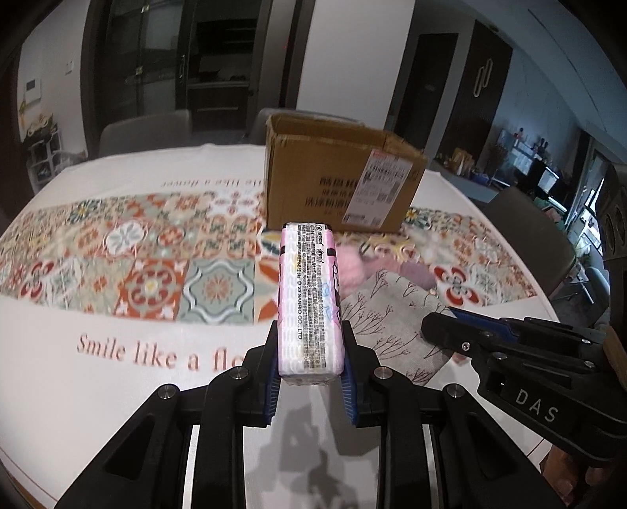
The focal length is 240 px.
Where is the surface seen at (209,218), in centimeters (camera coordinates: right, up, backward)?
(-17.0, 6.1, -37.2)

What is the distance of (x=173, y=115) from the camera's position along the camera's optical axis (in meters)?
0.587

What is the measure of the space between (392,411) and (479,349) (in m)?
0.070

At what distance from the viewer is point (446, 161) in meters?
2.187

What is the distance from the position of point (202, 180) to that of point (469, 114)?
2.859 metres

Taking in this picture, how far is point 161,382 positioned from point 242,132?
3343 millimetres

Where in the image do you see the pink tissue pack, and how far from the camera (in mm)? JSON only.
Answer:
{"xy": [309, 298], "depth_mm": 96}

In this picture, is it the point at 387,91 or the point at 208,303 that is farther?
the point at 387,91

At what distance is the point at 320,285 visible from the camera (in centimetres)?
9.9

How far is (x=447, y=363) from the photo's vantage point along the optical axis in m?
0.244

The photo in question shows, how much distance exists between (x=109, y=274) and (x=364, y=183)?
15.28 inches

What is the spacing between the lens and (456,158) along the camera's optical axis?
2.110 meters

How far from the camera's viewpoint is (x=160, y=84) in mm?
1944

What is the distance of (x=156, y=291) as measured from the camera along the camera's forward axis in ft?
0.826

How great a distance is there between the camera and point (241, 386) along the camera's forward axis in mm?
72

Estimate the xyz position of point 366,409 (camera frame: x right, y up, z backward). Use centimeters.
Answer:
(1.7, -5.0, -6.5)

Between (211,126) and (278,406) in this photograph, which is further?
(211,126)

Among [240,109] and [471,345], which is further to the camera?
[240,109]
